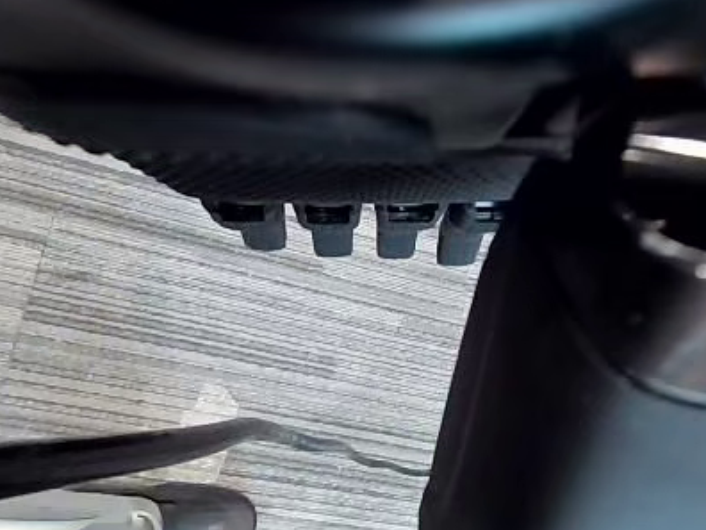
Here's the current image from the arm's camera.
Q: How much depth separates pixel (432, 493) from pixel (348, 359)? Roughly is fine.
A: 57cm
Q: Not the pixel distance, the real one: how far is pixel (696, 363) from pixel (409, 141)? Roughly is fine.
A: 3cm
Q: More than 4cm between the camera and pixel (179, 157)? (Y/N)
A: Y
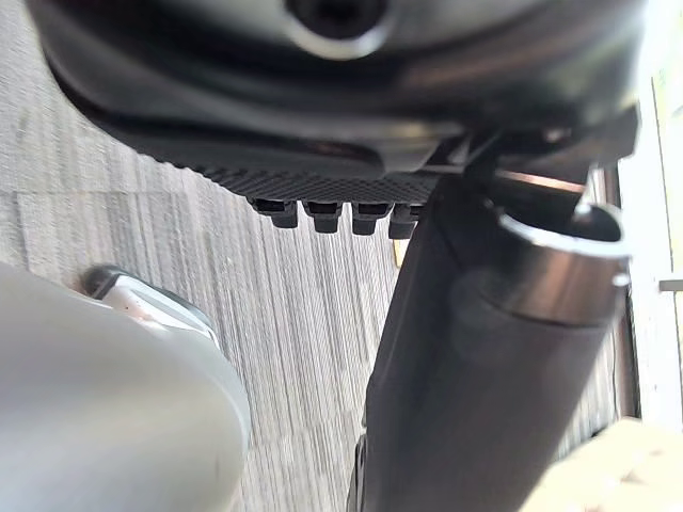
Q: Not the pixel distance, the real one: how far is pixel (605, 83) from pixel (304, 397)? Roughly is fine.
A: 71cm
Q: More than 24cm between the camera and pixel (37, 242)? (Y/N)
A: Y
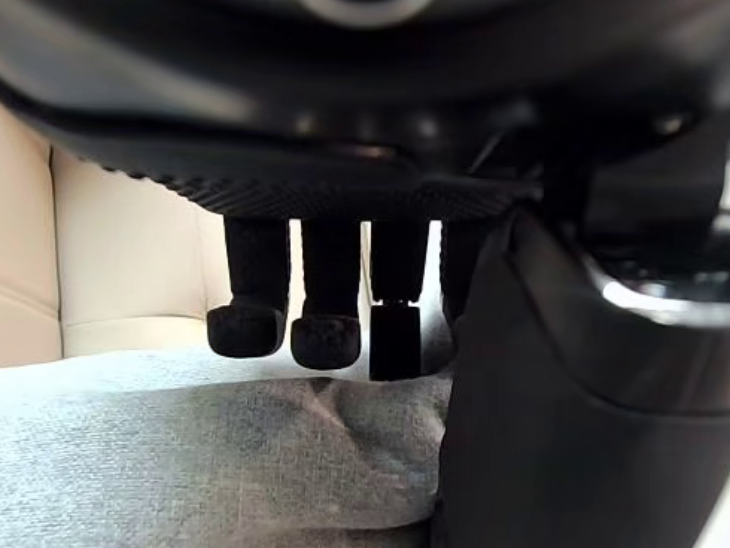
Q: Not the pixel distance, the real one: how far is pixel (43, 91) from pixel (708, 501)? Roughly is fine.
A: 9cm
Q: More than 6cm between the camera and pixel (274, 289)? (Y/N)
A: Y
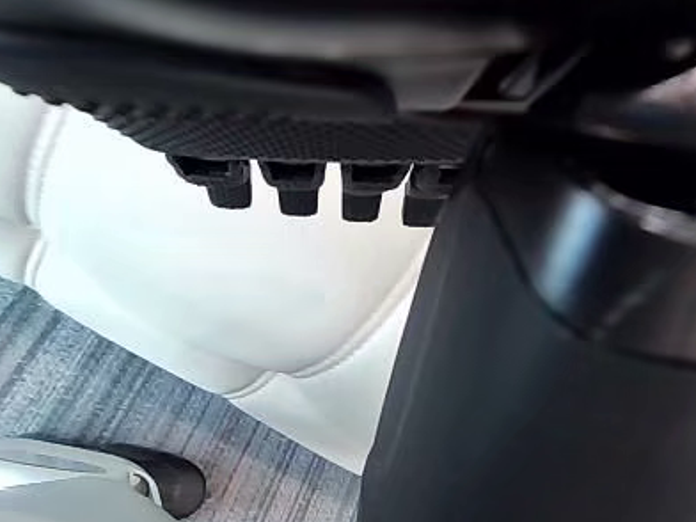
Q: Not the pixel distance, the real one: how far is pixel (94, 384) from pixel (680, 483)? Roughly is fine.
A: 60cm
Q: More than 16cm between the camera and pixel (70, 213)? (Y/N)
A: Y
